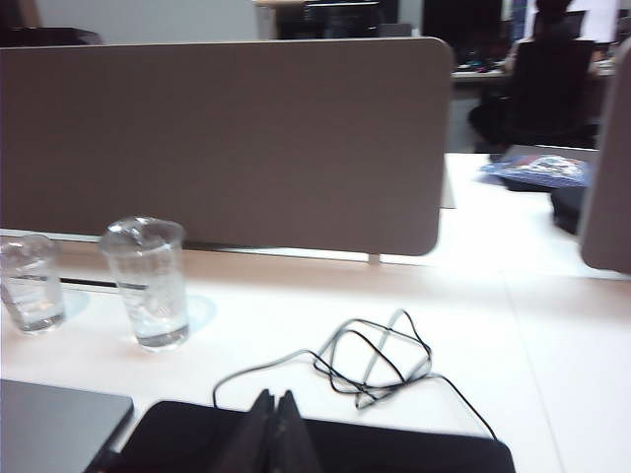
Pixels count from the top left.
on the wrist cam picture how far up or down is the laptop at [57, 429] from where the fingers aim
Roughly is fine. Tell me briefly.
Go 0.30m down.
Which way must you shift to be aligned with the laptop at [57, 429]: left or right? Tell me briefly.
Should be left.
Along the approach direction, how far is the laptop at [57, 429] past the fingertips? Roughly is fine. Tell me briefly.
Looks like 0.20m.
